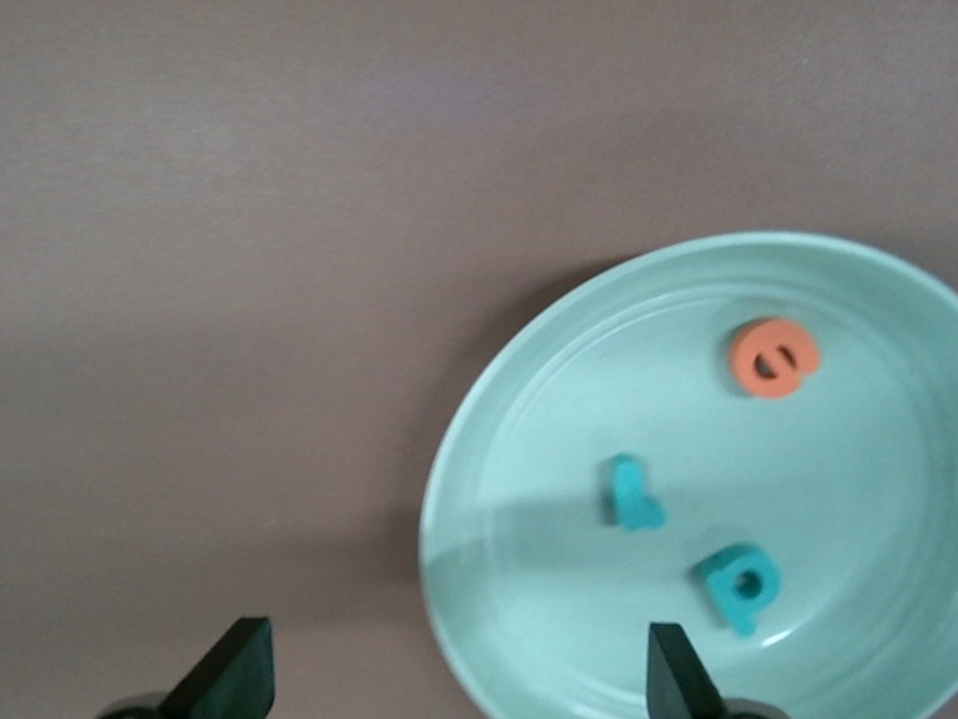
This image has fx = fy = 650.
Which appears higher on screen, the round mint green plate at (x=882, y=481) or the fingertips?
the round mint green plate at (x=882, y=481)

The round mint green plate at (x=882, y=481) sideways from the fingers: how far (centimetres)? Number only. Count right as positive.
14

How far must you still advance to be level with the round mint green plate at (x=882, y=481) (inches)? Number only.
2

